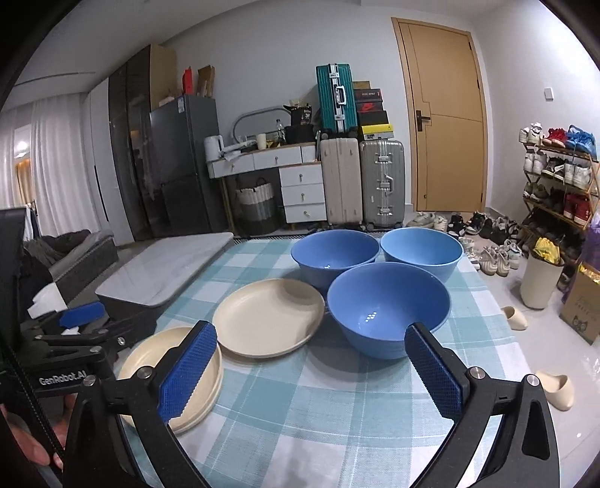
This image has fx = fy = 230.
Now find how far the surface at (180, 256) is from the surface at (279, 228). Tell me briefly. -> Looks like 120.5 centimetres.
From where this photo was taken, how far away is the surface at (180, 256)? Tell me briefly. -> Roughly 91.3 centimetres.
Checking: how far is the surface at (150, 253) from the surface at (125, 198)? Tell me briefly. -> Around 183.3 centimetres.
